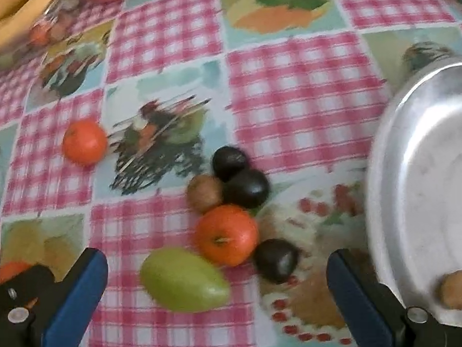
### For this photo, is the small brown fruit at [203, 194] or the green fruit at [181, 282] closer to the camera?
the green fruit

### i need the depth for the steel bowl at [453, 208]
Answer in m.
around 0.158 m

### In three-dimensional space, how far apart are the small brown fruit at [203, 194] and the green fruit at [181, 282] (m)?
around 0.056 m

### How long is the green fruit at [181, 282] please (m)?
around 0.053 m

